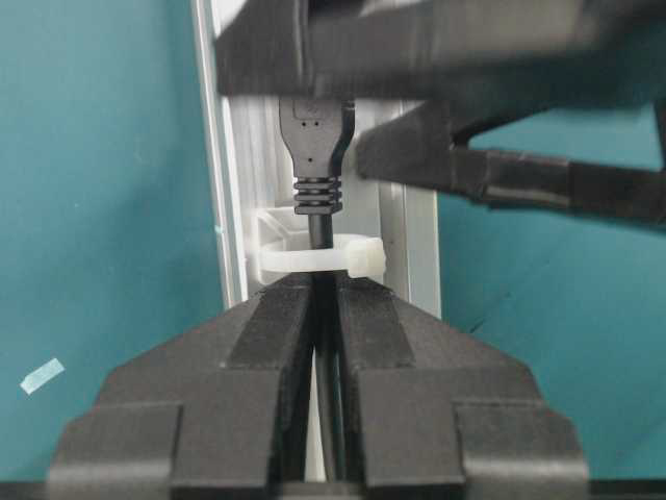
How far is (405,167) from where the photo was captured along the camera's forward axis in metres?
0.169

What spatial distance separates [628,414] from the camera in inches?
10.54

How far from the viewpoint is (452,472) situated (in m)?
0.069

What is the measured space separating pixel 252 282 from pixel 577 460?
12.8 centimetres

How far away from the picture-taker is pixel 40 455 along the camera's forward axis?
189mm

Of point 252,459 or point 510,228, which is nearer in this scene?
point 252,459

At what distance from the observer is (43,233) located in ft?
0.589

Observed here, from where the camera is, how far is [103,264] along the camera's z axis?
0.186 meters

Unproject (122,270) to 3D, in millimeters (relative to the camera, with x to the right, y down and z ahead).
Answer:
(-58, 3, 189)

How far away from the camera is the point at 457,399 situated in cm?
7.9

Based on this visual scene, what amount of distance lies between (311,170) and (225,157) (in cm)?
4.7

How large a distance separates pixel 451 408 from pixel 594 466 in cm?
21.9

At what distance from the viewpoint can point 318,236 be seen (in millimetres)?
152

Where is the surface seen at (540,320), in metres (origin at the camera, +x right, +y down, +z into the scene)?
(0.076, 0.022, 0.244)

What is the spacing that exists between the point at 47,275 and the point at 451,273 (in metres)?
0.125

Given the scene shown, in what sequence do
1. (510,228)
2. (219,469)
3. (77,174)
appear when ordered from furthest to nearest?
(510,228) > (77,174) > (219,469)

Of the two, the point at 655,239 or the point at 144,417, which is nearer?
the point at 144,417

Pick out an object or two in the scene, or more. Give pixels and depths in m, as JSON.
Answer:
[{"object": "plug", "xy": [312, 136], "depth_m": 0.143}]
